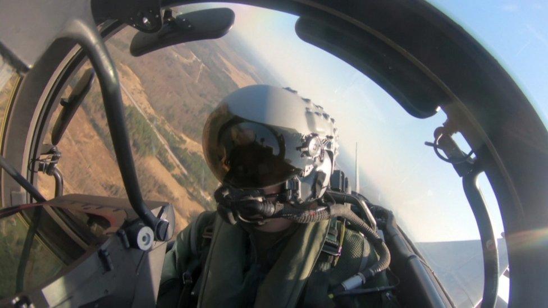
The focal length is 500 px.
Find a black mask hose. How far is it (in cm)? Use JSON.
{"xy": [355, 223], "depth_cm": 122.8}
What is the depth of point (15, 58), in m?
0.586
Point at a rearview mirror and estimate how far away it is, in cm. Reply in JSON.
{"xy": [184, 29], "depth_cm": 88.8}
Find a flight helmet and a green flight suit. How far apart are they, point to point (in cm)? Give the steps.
Flight helmet: at (272, 143), depth ≈ 112.0 cm
Green flight suit: at (272, 286), depth ≈ 110.5 cm
Difference across the image ≈ 31.5 cm
Depth difference = 112.0 − 110.5 = 1.5 cm
Total distance = √(difference across the image² + depth difference²) = √(31.5² + 1.5²) = 31.5 cm
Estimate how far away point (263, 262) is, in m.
1.235
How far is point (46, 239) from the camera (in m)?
0.978
